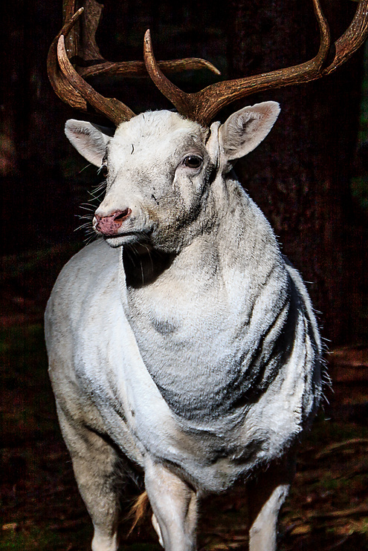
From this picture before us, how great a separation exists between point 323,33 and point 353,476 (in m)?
6.29

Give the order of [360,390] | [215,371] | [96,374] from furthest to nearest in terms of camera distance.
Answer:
[360,390] > [96,374] > [215,371]

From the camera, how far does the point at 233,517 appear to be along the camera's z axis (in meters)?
12.1

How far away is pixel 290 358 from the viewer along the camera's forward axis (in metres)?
7.11

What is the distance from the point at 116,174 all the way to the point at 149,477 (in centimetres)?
151

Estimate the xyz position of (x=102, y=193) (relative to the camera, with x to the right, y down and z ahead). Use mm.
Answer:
(-360, -361, 7576)

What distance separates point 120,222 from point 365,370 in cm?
943

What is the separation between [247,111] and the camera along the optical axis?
22.0 feet

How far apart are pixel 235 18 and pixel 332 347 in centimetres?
353

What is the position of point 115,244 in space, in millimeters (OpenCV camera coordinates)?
(-247, -111, 6208)

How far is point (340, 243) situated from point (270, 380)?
7.45 m

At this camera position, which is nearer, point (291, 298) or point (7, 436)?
point (291, 298)

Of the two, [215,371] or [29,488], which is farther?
[29,488]

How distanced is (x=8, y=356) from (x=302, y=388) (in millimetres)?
11399

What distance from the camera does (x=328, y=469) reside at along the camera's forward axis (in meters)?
12.7

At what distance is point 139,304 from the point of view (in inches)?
265

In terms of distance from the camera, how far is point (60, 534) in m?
11.9

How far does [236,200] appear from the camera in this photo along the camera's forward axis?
6976mm

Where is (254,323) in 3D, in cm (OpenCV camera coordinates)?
(27, 18, 663)

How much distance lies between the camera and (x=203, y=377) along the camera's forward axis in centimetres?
657

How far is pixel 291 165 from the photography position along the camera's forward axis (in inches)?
532

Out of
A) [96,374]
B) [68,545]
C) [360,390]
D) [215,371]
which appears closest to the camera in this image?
[215,371]

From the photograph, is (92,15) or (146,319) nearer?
(146,319)
